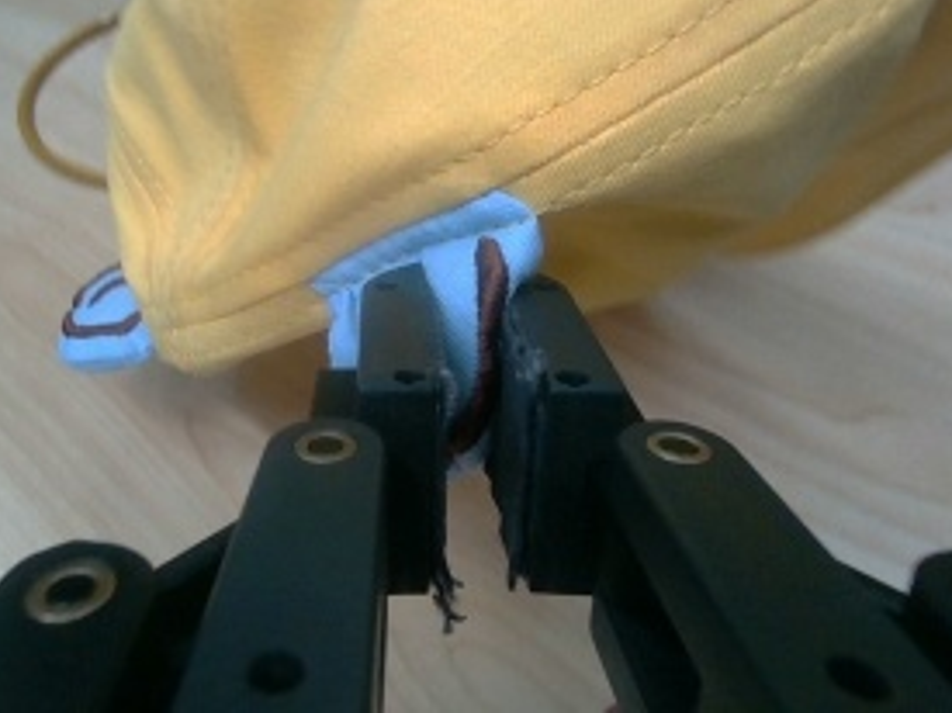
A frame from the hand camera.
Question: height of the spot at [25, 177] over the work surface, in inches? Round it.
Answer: 0 in.

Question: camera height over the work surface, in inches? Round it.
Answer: 7 in.

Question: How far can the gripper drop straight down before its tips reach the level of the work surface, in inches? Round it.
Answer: 4 in.

